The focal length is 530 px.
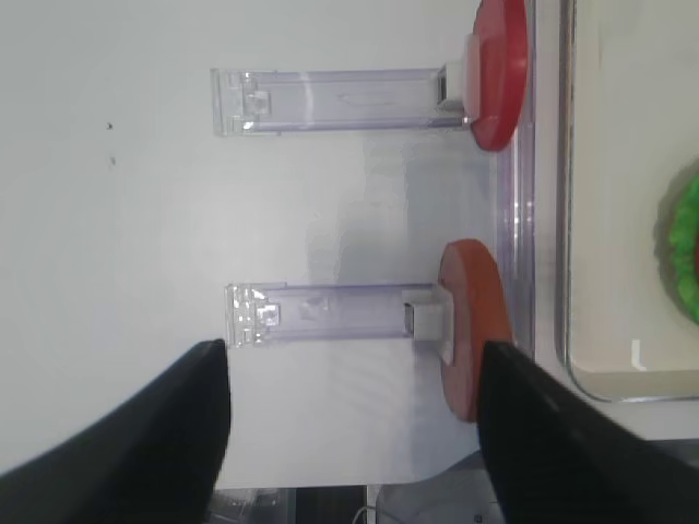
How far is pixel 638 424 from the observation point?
33.8 centimetres

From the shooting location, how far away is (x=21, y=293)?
32.2 centimetres

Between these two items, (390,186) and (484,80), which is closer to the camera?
(484,80)

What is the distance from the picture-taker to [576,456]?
0.075 metres

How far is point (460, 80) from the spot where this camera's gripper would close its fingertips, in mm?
196

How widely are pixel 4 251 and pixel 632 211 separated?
376 mm

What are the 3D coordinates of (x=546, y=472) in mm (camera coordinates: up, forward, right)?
(-37, 85, 31)

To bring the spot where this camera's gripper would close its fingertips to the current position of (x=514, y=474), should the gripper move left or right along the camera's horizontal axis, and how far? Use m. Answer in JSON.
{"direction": "right", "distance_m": 0.029}

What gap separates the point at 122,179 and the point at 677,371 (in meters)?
0.357

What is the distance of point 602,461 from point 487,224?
262 mm

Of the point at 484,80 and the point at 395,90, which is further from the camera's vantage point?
the point at 395,90

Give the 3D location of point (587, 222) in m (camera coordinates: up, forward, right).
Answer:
(0.010, 0.327, 0.144)

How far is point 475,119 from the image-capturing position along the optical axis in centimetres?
28.0

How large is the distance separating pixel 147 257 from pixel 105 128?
7.9 centimetres

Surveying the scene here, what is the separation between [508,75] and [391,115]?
3.46 inches

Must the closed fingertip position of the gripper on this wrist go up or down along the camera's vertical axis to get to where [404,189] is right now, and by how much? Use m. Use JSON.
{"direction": "up", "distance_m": 0.057}

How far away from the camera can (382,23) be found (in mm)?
313

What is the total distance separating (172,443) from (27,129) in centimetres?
29.4

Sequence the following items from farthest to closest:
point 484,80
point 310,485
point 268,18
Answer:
point 310,485 → point 268,18 → point 484,80

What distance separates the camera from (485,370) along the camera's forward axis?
11.3 centimetres

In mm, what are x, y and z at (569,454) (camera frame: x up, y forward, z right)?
(-31, 77, 31)

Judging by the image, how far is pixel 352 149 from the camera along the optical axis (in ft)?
1.048

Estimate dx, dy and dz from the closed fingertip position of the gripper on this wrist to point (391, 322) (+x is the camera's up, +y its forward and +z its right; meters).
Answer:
(-0.024, 0.207, 0.024)

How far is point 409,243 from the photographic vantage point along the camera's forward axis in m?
0.325

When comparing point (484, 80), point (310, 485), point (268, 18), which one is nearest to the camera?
point (484, 80)

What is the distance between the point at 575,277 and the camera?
0.331 meters
